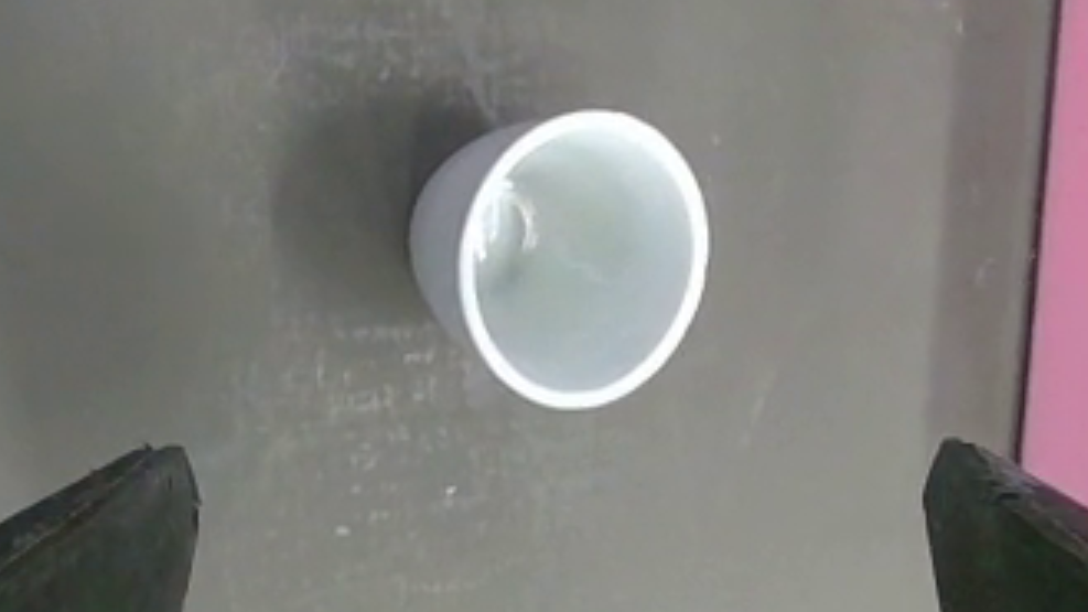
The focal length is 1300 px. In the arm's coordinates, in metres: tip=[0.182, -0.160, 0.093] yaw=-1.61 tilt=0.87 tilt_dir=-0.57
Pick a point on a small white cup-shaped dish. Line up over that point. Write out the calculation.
Small white cup-shaped dish: pixel (563, 226)
Where the gripper would land: (312, 364)
Gap right in the image ≈ 0.043 m
Gap up in the image ≈ 0.023 m
Image right, in the arm's axes = (cos(yaw), sin(yaw)) = (cos(-1.61), sin(-1.61)) = (-0.039, -0.999)
Image up, in the arm's axes = (-sin(yaw), cos(yaw)) = (0.999, -0.039)
Move = gap right × image right + gap up × image up = 0.043 × (-0.039, -0.999) + 0.023 × (0.999, -0.039) = (0.021, -0.044) m
Goal = tip + move = (0.182, -0.160) + (0.021, -0.044) = (0.203, -0.204) m
Distance to move = √(0.021² + (-0.044)²) = 0.049 m
Already lined up (within 0.02 m)? 0.049 ≥ 0.02, so no
